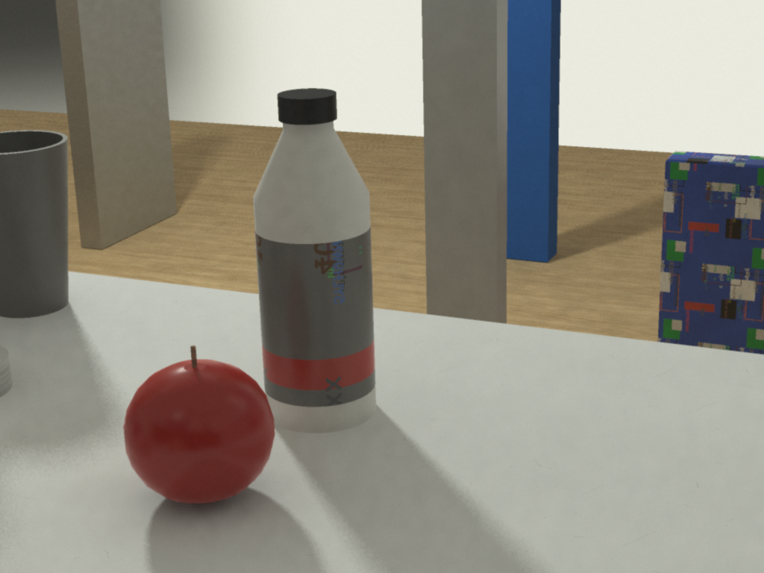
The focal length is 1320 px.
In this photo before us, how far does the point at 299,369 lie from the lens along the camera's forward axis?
26.94 inches

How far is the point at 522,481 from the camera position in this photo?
0.636 m

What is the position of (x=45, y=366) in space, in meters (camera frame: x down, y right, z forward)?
(0.048, -0.202, 0.794)

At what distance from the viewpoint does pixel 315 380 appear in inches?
26.97

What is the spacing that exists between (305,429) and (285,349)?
0.045 metres

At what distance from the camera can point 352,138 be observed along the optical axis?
5.580 metres

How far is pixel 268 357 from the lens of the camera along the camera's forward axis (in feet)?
2.284

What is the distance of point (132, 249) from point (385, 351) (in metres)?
3.422

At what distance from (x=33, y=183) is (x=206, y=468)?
326mm

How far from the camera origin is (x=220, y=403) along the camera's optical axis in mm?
596

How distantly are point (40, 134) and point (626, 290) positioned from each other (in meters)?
2.886

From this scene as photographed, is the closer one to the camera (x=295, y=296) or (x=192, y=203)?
(x=295, y=296)

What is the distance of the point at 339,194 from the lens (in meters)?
0.661

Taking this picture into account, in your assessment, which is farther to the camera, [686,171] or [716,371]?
[686,171]

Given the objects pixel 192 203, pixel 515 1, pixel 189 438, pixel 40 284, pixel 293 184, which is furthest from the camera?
pixel 192 203

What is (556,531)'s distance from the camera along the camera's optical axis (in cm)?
59.0

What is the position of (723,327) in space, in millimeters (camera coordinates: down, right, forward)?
(82, 675, 2613)
